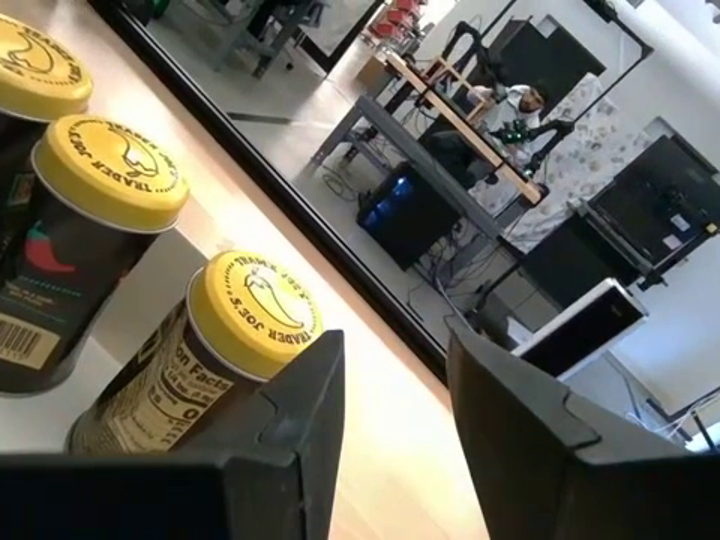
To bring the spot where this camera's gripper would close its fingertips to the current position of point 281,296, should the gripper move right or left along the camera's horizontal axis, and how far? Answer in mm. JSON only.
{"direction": "left", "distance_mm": 38}

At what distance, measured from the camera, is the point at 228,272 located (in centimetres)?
16.2

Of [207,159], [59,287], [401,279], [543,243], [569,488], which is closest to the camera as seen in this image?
[569,488]

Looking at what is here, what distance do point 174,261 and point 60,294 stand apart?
55 mm

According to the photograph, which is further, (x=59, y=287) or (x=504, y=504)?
(x=59, y=287)

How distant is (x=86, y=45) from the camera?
1.486ft

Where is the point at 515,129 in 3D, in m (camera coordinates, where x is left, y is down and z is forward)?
(-0.974, -0.882, 3.061)

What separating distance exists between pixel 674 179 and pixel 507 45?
1.356 m

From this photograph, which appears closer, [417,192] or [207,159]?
[207,159]

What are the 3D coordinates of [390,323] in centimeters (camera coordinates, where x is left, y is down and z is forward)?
(-2.9, 5.0, 46.4)

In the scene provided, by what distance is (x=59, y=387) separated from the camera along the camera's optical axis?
0.209 metres

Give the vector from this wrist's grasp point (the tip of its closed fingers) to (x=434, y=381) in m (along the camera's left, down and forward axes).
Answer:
(-0.058, 0.084, 0.338)

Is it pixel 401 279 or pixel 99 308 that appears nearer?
pixel 99 308

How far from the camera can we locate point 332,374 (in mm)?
81

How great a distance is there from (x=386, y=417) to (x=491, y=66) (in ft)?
10.422

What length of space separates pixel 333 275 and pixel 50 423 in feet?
0.940

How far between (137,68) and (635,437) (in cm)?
55.3

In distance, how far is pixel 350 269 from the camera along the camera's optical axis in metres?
0.477

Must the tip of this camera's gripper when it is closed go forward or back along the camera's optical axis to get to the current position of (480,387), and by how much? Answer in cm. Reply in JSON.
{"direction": "back", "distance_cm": 2.3}

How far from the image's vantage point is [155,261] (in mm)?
218

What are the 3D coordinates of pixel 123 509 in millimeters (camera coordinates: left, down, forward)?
(18, 18, 37)

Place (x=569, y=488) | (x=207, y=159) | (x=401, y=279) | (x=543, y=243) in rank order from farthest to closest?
(x=543, y=243)
(x=401, y=279)
(x=207, y=159)
(x=569, y=488)

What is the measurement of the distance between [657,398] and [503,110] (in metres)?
2.593

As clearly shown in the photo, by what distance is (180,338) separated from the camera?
0.516 feet

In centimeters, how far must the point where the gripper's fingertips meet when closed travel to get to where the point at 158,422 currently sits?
10.4

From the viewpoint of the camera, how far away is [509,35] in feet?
10.640

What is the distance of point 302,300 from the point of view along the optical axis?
179 mm
